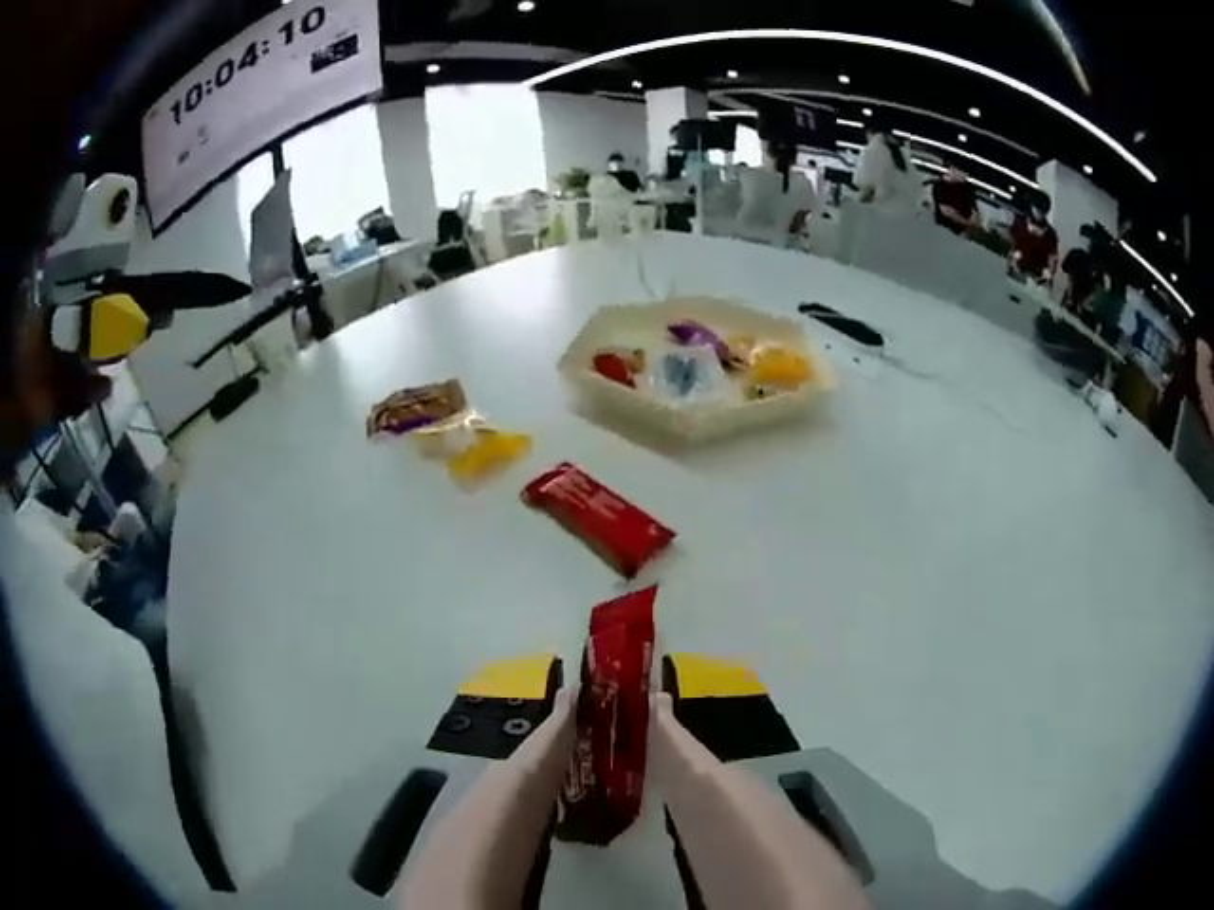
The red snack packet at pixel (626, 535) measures 0.027 meters across.
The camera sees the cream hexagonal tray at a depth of 0.359 meters.
